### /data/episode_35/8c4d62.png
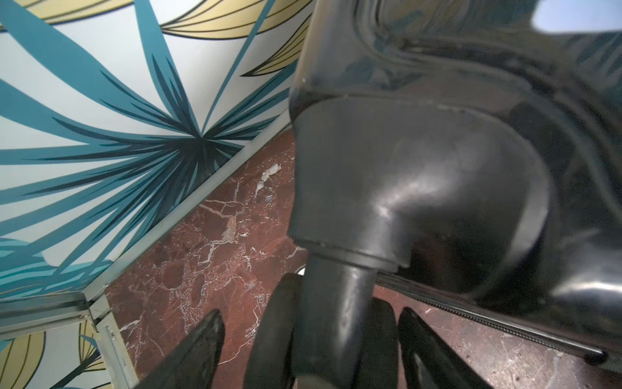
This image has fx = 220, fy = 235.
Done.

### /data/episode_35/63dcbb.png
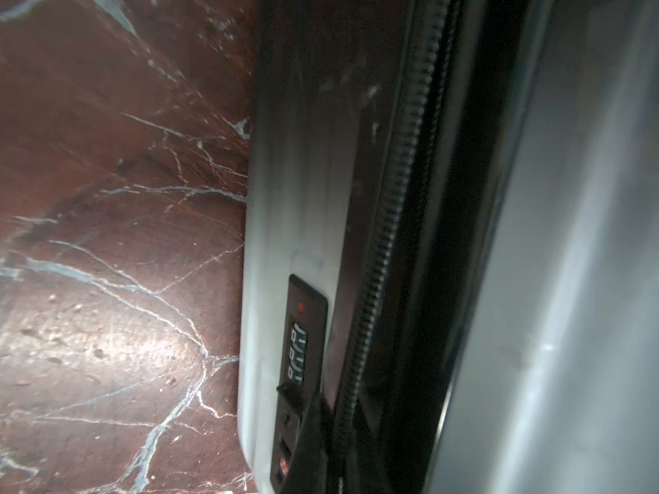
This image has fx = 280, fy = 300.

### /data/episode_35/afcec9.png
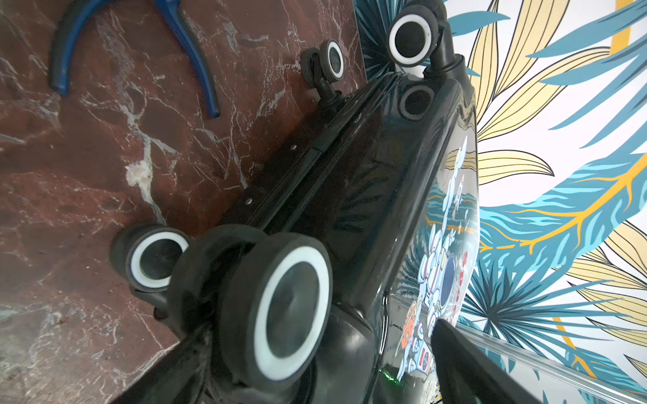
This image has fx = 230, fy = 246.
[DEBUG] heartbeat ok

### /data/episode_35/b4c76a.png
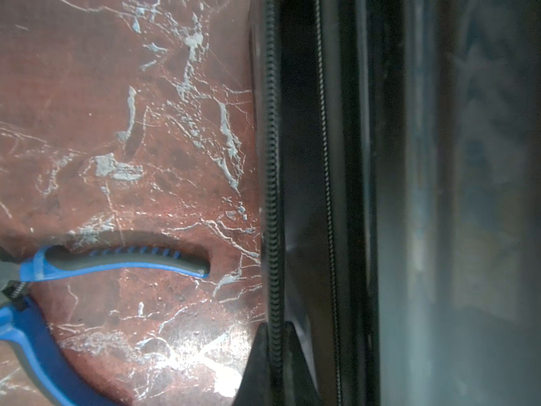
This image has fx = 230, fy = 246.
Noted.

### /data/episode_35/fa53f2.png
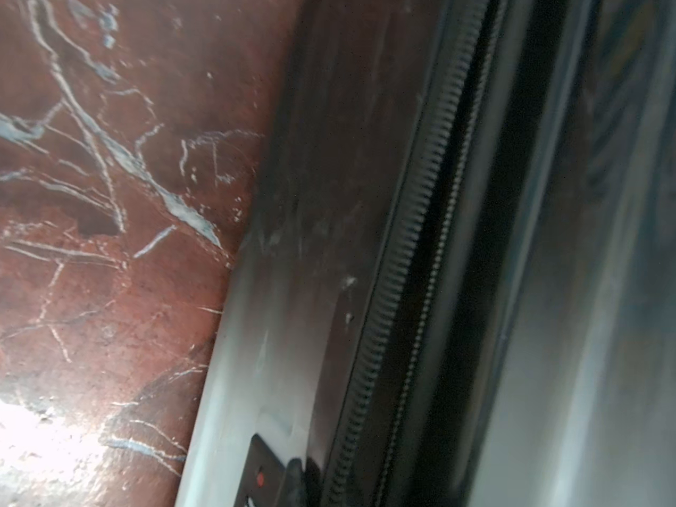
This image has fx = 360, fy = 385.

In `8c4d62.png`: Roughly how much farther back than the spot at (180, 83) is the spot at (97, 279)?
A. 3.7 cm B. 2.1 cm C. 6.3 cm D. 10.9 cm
D
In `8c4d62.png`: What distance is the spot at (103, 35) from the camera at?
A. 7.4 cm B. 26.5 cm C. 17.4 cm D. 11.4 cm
C
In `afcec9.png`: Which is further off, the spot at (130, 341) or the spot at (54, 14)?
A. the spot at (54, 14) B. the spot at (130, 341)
B
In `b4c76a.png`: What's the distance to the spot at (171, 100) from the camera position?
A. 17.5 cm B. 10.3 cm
A
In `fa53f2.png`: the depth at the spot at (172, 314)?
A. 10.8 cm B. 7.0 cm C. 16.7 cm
C
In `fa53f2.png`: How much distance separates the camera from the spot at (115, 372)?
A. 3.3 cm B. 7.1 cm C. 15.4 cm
C
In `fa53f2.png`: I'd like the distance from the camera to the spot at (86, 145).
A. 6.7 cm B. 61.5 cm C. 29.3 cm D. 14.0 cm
D
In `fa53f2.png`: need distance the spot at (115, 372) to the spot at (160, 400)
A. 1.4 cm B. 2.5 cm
B
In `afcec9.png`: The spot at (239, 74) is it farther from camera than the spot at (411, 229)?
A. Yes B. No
A
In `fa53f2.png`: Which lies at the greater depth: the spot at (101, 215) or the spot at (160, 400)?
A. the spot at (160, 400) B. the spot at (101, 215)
A
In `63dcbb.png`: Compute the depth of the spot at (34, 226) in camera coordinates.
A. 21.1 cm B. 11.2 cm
B
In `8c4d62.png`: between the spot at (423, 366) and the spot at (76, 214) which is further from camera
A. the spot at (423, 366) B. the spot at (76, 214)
B
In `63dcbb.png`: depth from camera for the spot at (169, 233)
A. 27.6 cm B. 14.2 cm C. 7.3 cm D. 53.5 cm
B
